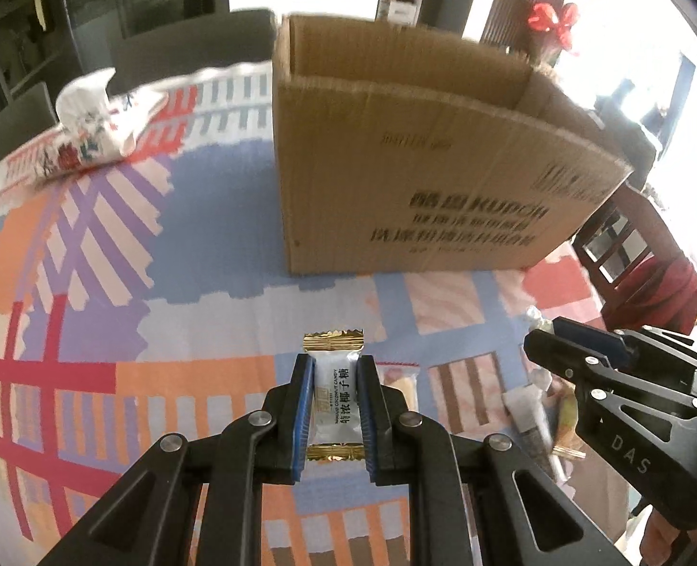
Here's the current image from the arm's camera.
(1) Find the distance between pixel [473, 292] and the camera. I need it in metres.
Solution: 0.231
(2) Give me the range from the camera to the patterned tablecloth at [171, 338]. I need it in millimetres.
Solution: 182
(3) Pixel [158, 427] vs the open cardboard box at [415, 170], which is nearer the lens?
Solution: open cardboard box at [415, 170]
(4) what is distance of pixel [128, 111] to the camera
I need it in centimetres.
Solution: 24.7
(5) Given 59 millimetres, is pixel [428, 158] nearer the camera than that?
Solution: no
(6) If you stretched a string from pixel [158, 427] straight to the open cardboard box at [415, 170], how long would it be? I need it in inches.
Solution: 8.7
